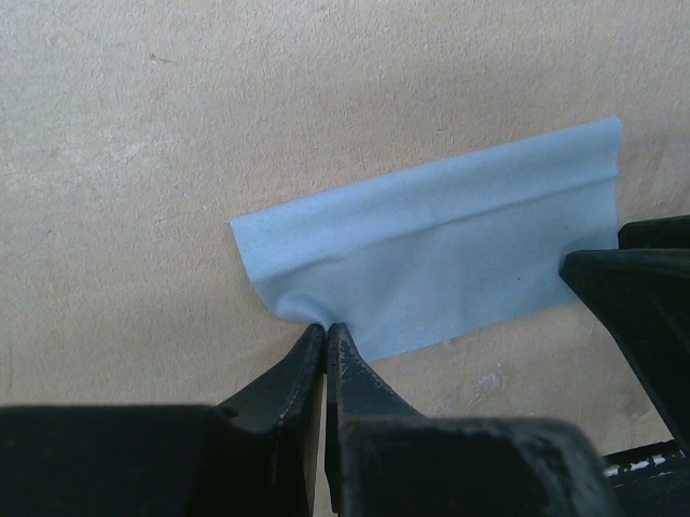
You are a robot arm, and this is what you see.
Which is farther away in this picture, point (637,181) or point (154,213)?
Point (637,181) is the farther one.
If you measured straight from point (154,213) to point (637,181) with a ruler, what would you get? In centimetres, please.
My estimate is 17.5 centimeters.
How far from the camera would you say point (26,169) is? In centimetres, please.
Around 12.3 centimeters.
How far back from the lens is point (31,445)? In centimetres, please.
Looks like 3.1 centimeters.
Judging from the image, how far is point (214,52) from point (26,169)? In centimetres, please.
6.6 centimeters
Which is nearer to the camera, would you say: point (534,301) or point (214,52)?
Point (214,52) is nearer.
What's the camera depth reading for point (341,239)? In centimetres, please.
Maybe 14.2 centimeters.
